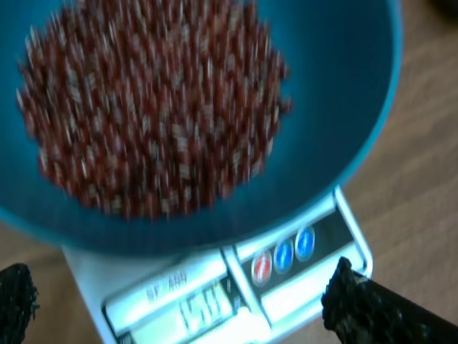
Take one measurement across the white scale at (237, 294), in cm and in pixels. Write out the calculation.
Physical span ≈ 15.8 cm
Opposite edges: (90, 313), (369, 251)
Span in the image = √((369 - 90)² + (313 - 251)²) = 286 px
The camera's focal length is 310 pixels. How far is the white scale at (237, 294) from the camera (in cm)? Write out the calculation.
Depth = focal length × physical span / span in the image = 310 × 15.8 / 286 = 17.1 cm
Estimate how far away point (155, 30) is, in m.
0.15
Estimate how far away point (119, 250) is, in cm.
8.5
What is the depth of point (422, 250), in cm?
19.8
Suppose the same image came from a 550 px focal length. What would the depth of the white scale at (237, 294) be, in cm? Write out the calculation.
Depth = focal length × physical span / span in the image = 550 × 15.8 / 286 = 30.4 cm
